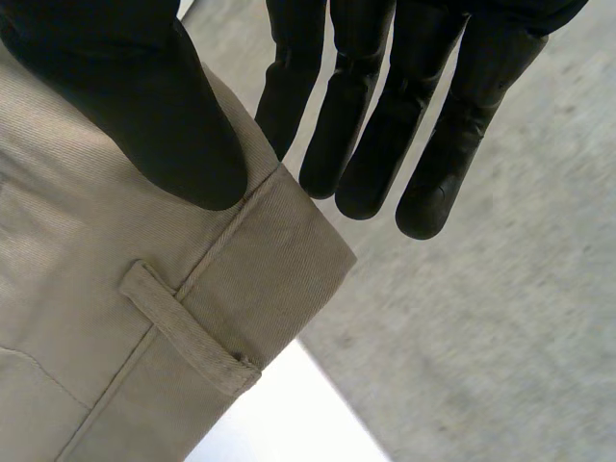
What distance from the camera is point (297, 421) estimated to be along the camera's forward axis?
0.556 metres

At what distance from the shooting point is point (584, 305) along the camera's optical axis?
1.724 ft

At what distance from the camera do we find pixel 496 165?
58.5 centimetres

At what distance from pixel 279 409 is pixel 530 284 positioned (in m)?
0.413

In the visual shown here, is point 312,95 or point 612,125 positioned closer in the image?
point 612,125

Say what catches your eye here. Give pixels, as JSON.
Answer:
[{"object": "cloth", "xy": [116, 319]}]

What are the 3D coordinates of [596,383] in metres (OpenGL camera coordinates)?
(0.400, -0.214, -0.515)

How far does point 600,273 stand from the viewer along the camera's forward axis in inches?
20.46

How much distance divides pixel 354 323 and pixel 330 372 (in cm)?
10.2

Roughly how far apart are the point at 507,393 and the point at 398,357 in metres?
0.165

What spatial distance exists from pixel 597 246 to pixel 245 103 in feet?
2.197

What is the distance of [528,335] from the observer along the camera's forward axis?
55.3 cm

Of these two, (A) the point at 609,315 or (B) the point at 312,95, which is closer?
(A) the point at 609,315

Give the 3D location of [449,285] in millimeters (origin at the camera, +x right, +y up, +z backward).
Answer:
(232, -92, -605)

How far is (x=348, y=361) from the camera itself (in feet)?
2.203

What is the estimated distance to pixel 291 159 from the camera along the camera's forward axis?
0.745 metres

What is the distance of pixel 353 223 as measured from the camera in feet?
2.238
